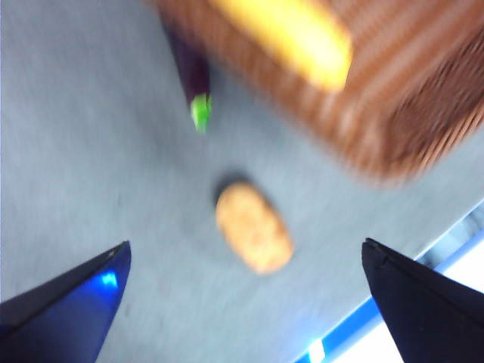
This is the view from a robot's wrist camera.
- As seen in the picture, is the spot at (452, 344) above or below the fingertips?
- below
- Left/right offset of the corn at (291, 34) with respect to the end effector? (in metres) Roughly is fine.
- 0.03 m to the right
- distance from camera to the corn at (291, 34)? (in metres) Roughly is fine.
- 0.22 m
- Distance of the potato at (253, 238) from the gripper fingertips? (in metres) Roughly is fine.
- 0.19 m
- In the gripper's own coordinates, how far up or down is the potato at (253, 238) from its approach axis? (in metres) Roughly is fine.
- 0.09 m down
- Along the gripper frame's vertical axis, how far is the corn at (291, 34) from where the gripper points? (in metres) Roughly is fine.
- 0.08 m up
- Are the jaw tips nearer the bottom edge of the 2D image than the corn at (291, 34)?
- yes
